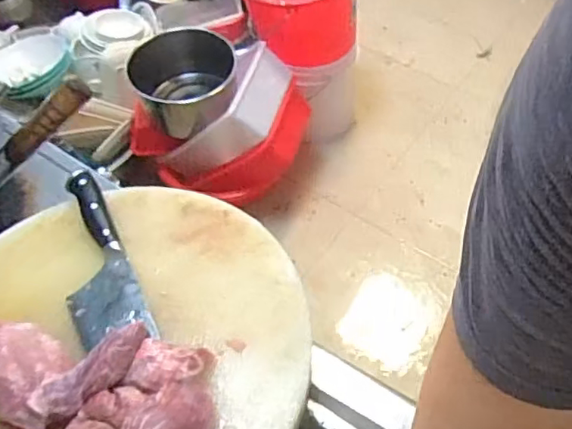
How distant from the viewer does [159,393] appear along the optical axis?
0.543m

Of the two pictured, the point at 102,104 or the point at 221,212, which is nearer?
the point at 221,212

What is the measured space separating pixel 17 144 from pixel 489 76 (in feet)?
5.088

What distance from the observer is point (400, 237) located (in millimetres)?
1567

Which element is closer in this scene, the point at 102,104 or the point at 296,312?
the point at 296,312

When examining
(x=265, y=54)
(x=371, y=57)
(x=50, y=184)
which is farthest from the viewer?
(x=371, y=57)

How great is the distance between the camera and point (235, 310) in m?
0.608

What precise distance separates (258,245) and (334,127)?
112.7 cm

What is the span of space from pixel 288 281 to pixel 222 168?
37.22 inches

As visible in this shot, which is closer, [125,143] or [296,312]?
[296,312]

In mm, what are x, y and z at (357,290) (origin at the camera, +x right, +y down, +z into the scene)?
(185, 195, 1495)

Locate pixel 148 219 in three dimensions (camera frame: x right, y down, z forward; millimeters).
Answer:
(-150, 6, 676)

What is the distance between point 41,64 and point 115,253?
45.85 inches

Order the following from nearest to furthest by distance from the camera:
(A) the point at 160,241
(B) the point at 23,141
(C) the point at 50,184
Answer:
(A) the point at 160,241 → (B) the point at 23,141 → (C) the point at 50,184

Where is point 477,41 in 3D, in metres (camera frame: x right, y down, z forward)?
(0.668, -0.605, 1.977)

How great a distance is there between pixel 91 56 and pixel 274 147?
20.51 inches

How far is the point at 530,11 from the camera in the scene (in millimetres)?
2074

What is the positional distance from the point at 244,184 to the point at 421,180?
19.92 inches

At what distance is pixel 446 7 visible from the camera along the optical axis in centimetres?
204.8

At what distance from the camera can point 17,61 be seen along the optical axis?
5.248ft

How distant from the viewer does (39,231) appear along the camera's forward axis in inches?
26.04

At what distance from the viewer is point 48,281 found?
0.629m

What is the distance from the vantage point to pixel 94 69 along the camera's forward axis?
1579mm
